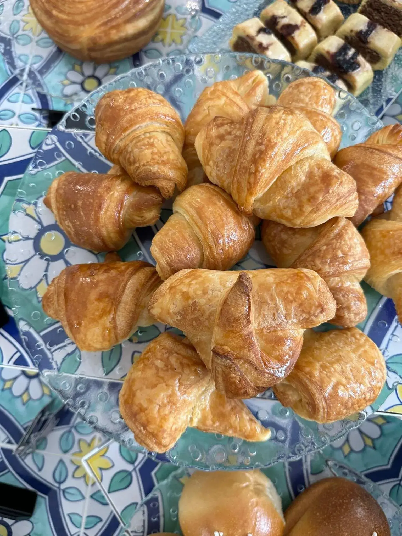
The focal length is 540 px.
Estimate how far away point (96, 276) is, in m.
0.378
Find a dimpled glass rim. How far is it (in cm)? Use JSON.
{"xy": [192, 438], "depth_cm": 40.9}
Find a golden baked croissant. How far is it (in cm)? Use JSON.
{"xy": [244, 320], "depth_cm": 31.6}
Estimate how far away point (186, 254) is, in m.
0.367
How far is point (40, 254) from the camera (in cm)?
41.9
